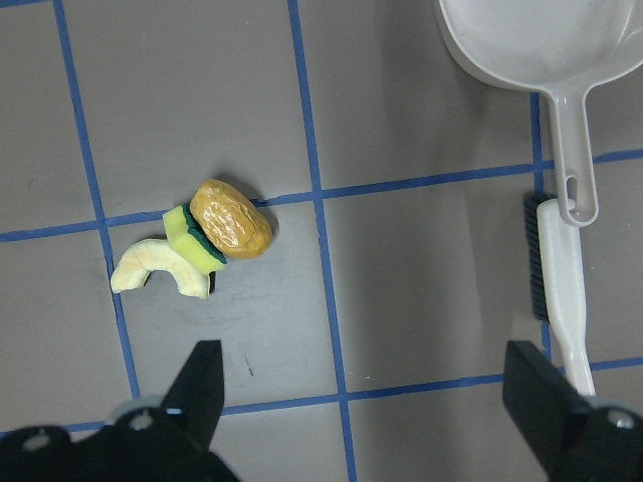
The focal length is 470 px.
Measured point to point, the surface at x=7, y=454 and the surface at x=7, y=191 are 0.51m apart.
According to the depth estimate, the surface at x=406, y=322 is 0.53m from the camera.
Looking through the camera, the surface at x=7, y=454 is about 0.09m away.
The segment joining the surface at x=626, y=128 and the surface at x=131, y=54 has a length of 0.53m.
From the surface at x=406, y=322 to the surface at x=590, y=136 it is 0.28m.
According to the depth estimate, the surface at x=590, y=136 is 0.50m from the camera.
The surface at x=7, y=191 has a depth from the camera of 0.51m.
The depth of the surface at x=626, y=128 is 0.50m.
